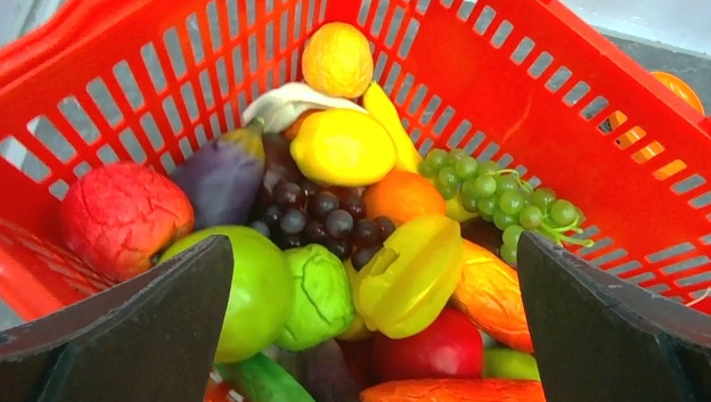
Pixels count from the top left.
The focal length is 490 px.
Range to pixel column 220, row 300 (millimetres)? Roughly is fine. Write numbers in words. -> one hundred forty millimetres
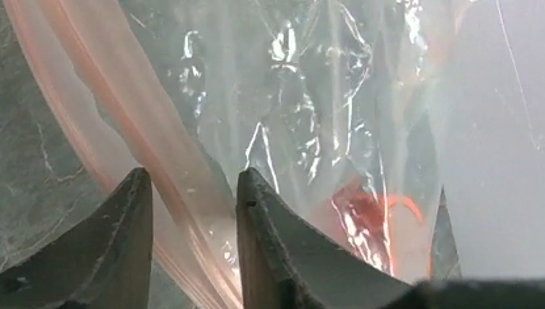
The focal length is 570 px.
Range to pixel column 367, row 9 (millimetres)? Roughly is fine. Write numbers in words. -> three hundred twenty-one millimetres
